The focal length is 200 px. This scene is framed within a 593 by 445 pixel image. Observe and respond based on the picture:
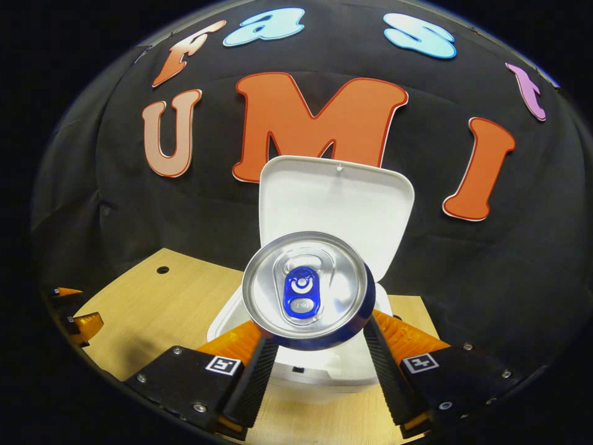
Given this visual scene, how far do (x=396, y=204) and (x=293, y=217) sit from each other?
0.13m

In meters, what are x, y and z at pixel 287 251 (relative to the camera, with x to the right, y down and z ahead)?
(-0.005, 0.018, 0.107)

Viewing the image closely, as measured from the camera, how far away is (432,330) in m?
0.39

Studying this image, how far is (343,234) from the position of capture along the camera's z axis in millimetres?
243

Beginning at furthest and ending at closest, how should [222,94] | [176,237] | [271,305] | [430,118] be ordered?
[176,237] > [222,94] > [430,118] > [271,305]

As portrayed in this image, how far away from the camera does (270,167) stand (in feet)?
0.74

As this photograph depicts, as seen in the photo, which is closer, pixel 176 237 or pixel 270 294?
pixel 270 294

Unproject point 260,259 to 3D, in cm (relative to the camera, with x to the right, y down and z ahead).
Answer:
(-2.0, 2.4, 10.8)

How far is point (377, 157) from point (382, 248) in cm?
21.2

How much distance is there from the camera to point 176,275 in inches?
23.57

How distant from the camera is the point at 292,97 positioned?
31.1 centimetres

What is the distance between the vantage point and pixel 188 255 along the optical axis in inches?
28.13

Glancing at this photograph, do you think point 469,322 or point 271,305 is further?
point 469,322

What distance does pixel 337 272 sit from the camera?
3.77 inches

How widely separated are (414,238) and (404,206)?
0.918 feet

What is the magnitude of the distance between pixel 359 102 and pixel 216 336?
1.474 ft

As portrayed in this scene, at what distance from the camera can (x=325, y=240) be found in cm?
10.6

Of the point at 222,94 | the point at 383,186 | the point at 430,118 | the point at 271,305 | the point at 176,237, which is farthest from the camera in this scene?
the point at 176,237

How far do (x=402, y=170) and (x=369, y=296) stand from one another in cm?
34.9

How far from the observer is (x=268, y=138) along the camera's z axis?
0.37 m

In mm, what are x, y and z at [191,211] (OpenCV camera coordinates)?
(-327, -41, 548)

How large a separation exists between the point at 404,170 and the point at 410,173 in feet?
0.05
